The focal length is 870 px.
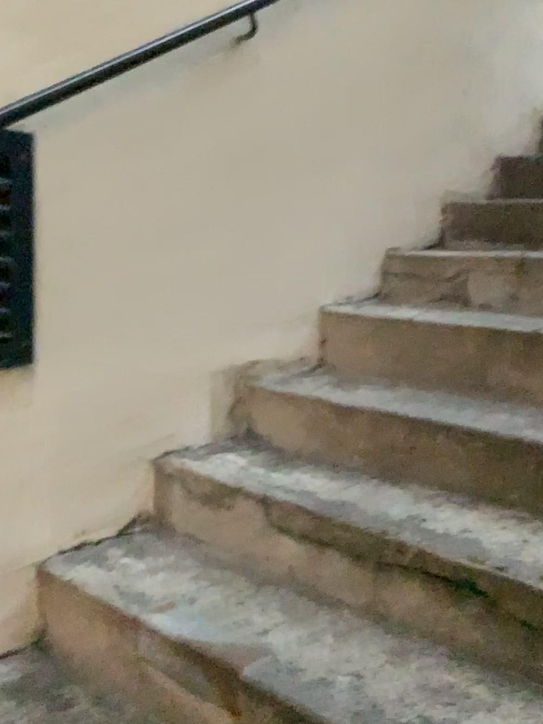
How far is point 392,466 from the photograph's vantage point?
1868 mm

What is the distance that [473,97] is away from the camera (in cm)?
294

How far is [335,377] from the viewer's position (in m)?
2.31

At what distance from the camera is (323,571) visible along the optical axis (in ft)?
5.34

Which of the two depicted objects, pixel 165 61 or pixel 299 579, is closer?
pixel 299 579

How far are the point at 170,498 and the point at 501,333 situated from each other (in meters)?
0.88

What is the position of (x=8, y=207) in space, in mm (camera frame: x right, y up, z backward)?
(-517, 304, -1718)

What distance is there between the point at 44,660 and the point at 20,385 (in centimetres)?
55

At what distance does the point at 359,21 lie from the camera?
250cm

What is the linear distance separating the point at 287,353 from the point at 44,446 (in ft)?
2.52

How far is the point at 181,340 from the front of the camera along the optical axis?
210 cm

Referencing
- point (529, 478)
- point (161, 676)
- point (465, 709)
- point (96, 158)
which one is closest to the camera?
point (465, 709)

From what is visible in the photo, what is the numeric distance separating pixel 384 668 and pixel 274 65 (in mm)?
1554

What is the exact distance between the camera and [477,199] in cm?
293

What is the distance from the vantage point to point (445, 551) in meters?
1.48

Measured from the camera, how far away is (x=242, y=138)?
7.19ft

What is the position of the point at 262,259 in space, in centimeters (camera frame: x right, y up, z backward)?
(-2, 27, -228)

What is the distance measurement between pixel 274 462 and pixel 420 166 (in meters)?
1.23

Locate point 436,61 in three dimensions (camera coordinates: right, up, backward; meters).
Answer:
(0.54, 0.98, -2.78)

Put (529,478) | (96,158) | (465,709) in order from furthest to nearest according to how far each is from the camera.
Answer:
(96,158) > (529,478) > (465,709)

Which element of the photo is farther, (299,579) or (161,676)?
(299,579)

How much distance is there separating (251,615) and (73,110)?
3.56ft
